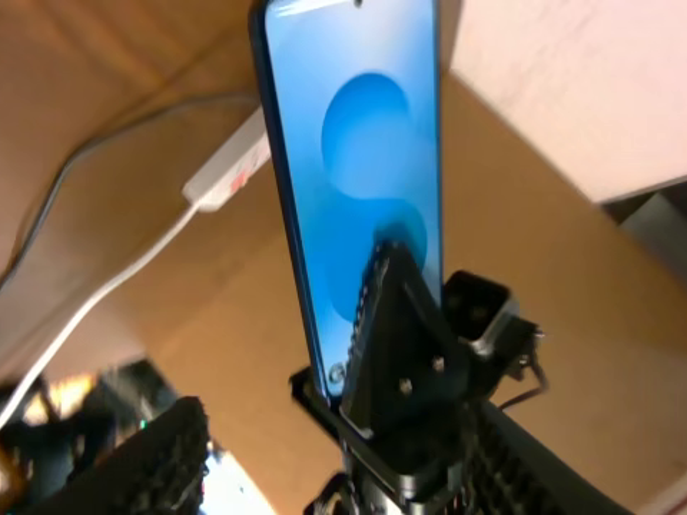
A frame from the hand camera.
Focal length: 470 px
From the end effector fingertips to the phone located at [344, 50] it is 11.2 centimeters.
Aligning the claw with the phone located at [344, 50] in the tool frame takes 0.2 centimeters to the right and 6.7 centimeters up.
